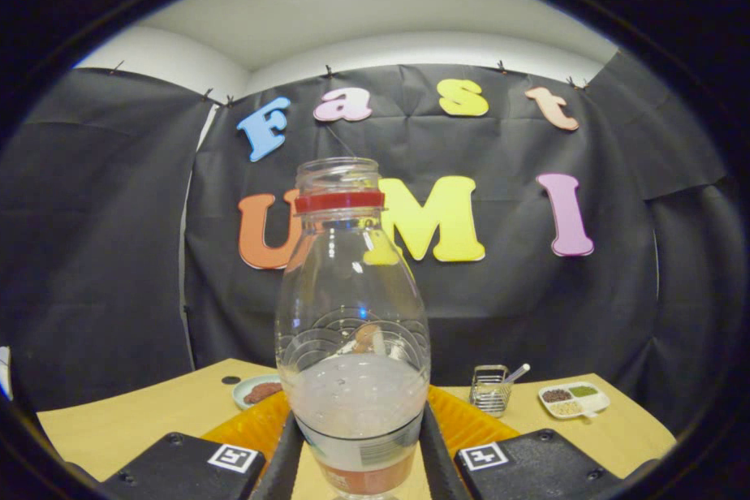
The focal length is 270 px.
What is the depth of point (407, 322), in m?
0.091
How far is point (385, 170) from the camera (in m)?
0.786
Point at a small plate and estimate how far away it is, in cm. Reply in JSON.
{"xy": [248, 384], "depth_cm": 56.8}
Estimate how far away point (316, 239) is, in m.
0.089
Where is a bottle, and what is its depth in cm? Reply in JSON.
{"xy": [353, 341], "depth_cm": 8.5}
